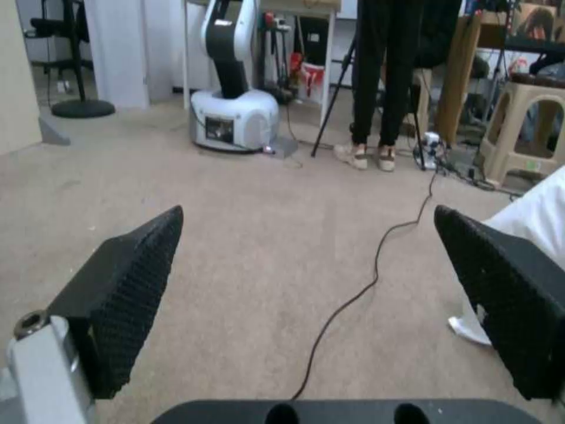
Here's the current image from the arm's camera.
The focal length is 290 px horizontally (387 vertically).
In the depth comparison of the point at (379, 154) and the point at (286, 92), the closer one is the point at (379, 154).
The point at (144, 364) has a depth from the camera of 62 centimetres.
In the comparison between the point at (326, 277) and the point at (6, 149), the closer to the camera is the point at (326, 277).
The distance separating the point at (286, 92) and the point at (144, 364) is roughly 269 centimetres.
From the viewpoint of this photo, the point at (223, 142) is 169 centimetres away.
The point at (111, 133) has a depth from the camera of 177 centimetres.
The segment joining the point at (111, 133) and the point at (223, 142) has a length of 72 centimetres.
